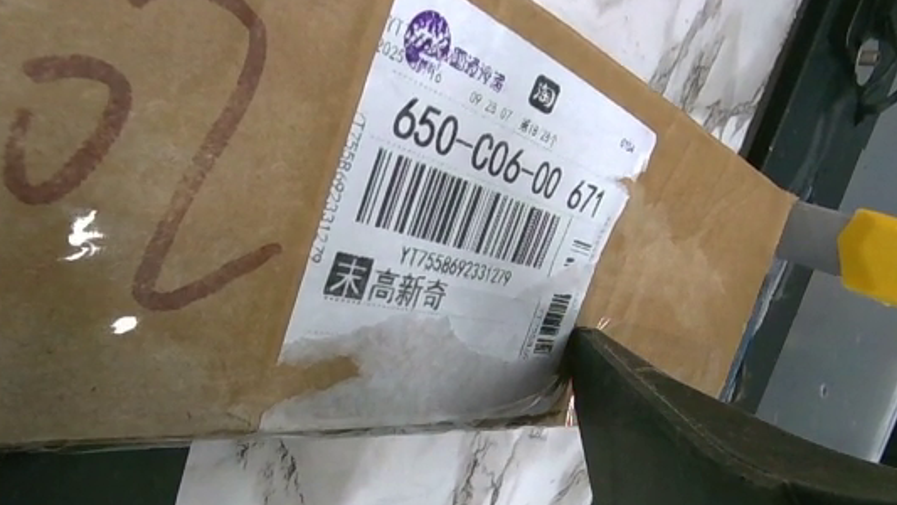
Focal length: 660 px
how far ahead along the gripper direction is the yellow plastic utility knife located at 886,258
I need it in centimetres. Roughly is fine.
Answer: Roughly 3 centimetres.
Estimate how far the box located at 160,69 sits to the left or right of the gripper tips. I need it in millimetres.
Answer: 19 millimetres left.
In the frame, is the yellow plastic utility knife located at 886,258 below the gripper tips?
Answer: No.
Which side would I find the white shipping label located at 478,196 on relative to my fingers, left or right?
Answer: Right.
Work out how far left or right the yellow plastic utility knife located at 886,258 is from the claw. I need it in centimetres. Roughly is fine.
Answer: 14 centimetres right.
